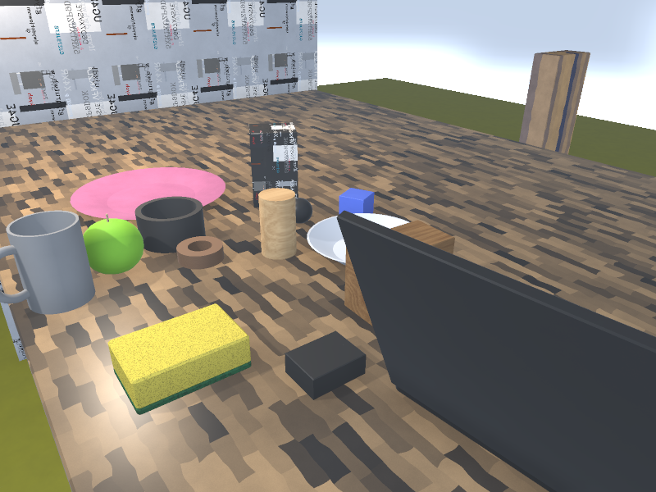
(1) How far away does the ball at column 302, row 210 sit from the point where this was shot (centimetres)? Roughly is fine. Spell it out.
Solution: Seventy-eight centimetres
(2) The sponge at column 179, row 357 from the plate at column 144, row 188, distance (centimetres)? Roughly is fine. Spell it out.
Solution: Fifty-five centimetres
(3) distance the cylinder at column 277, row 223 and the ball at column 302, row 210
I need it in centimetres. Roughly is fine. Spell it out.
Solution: Eleven centimetres
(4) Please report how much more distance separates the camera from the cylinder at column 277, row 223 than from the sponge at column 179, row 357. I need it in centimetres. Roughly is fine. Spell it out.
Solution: Twenty-two centimetres
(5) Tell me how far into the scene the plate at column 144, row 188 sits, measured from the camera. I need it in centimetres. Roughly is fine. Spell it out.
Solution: Ninety-three centimetres
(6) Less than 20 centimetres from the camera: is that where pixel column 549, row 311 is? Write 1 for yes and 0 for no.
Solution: 0
